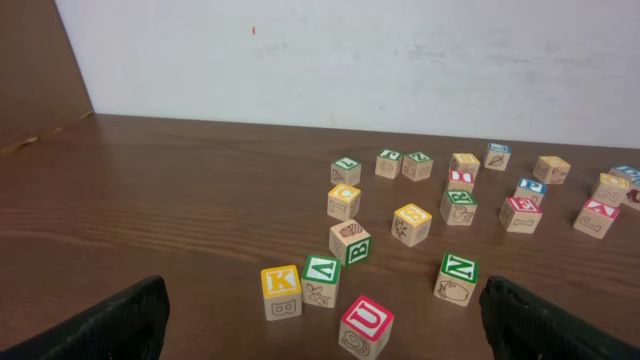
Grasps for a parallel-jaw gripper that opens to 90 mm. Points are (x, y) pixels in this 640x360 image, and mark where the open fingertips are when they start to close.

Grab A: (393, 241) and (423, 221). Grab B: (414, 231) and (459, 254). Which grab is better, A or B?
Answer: A

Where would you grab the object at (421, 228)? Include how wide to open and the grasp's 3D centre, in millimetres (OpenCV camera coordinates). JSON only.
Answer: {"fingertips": [[390, 219], [429, 244]], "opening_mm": 53, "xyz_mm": [96, 57, 359]}

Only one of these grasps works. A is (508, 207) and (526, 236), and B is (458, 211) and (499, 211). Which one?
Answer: A

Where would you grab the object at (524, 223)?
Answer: [[479, 209], [556, 234]]

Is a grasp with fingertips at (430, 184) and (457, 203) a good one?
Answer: No

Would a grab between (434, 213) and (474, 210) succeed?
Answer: Yes

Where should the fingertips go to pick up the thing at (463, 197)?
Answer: [[434, 213], [476, 214]]

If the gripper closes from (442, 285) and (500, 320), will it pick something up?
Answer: No

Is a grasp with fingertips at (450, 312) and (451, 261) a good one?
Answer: Yes

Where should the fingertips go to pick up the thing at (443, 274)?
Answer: [[424, 275], [483, 296]]

